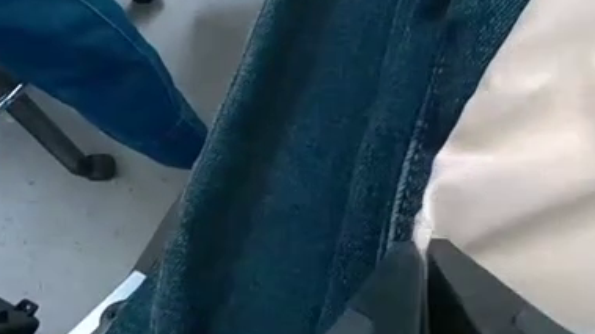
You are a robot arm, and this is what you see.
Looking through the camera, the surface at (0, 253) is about 117.2 cm away.
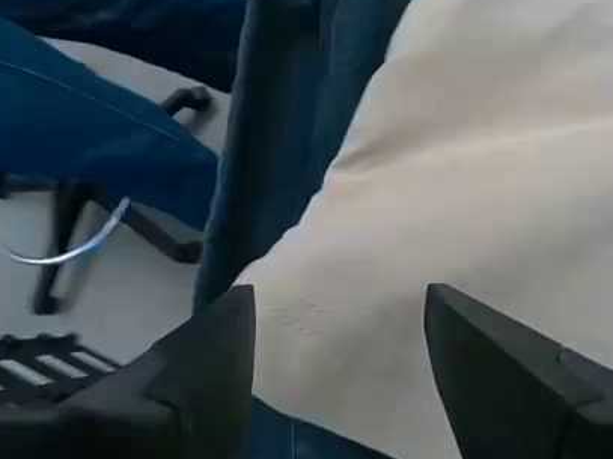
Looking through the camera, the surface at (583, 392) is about 6.1 cm away.
